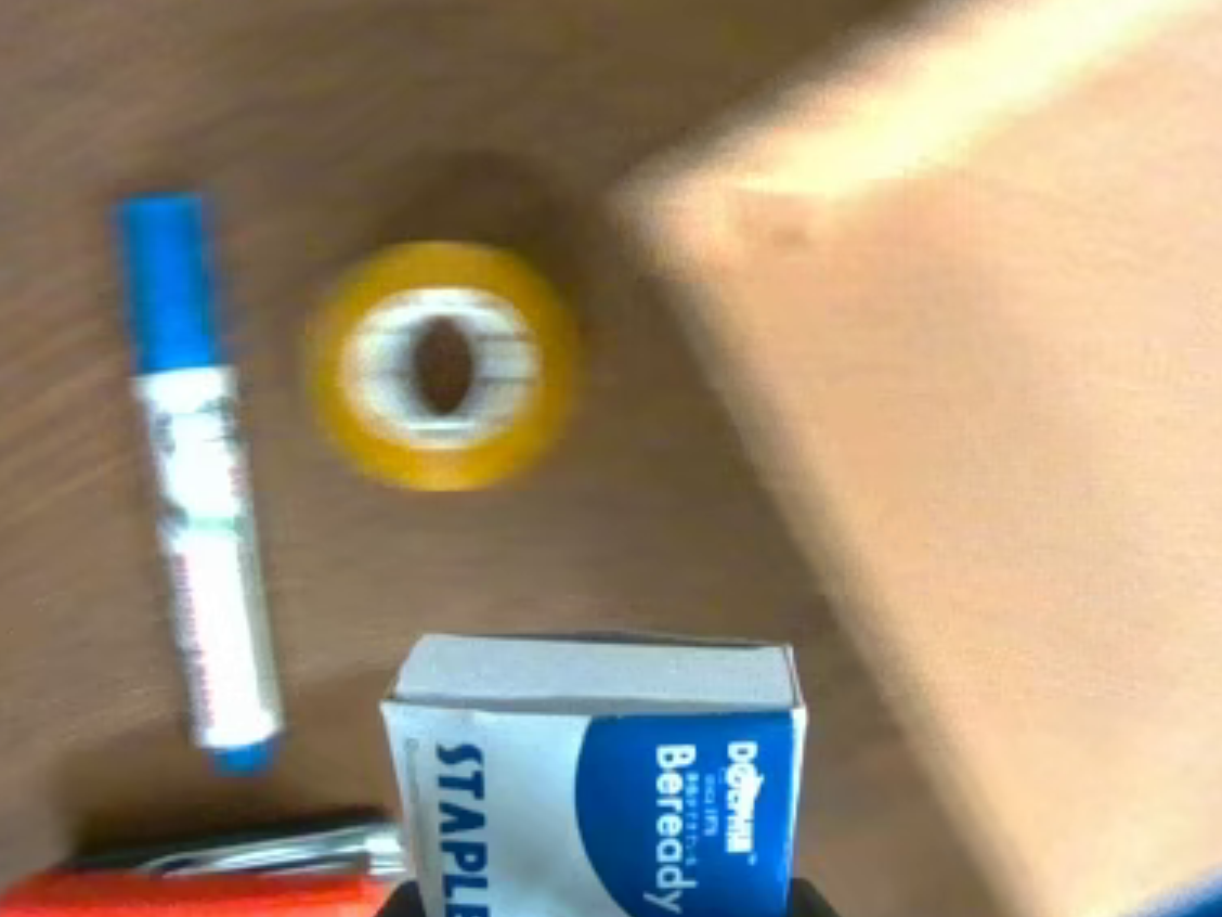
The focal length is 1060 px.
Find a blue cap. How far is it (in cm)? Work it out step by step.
Location: (157, 216)
Endpoints: (159, 197), (178, 368)
Size in pixels = √((178 - 159)² + (368 - 197)²) = 172 px
Physical size ≈ 3.7 cm
Depth = focal length · physical size / size in pixels = 1060 · 3.7 / 172 = 22.8 cm
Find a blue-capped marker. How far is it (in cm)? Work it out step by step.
Location: (180, 375)
Endpoints: (157, 197), (244, 773)
Size in pixels = √((244 - 157)² + (773 - 197)²) = 583 px
Physical size ≈ 14.3 cm
Depth = focal length · physical size / size in pixels = 1060 · 14.3 / 583 = 26.0 cm
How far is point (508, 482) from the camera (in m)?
0.260
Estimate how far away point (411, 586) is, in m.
0.268
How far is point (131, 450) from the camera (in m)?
0.259
